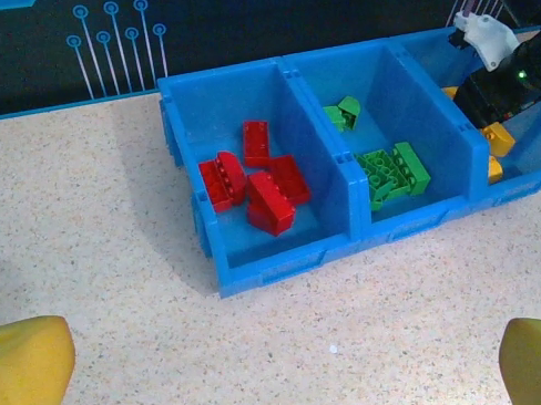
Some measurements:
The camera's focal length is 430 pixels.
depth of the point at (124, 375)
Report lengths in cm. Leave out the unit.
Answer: 41.2
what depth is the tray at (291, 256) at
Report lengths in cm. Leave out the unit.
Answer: 43.2
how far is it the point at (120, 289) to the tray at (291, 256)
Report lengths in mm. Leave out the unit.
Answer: 184
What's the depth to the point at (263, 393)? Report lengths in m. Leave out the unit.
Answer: 0.411
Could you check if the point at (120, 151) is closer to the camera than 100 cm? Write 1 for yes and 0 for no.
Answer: 1
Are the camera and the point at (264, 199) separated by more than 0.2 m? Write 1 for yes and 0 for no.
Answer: 1
